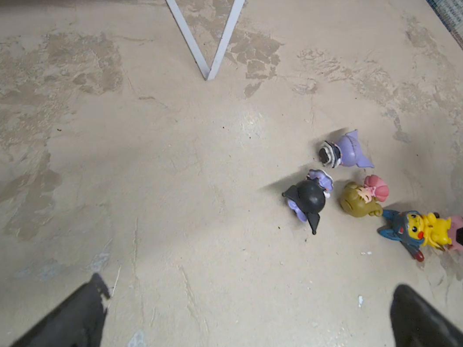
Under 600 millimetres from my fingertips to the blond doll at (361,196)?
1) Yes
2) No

1)

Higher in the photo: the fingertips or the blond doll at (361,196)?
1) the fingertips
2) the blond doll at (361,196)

2)

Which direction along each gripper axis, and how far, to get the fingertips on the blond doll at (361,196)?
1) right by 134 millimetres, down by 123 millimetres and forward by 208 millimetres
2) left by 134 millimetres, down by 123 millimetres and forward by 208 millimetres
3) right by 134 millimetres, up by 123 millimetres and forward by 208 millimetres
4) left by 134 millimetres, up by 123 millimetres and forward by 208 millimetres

1)

